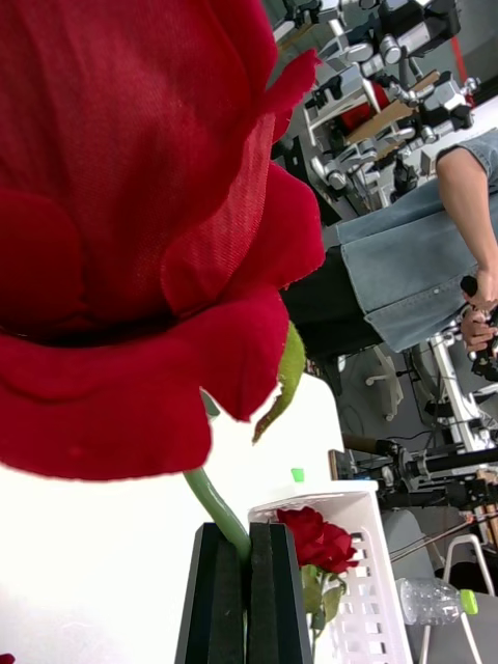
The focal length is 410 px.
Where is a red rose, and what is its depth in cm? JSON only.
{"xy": [315, 541], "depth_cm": 54.3}
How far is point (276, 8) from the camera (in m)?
3.738
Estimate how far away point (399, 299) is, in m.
1.079
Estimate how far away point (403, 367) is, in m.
3.885
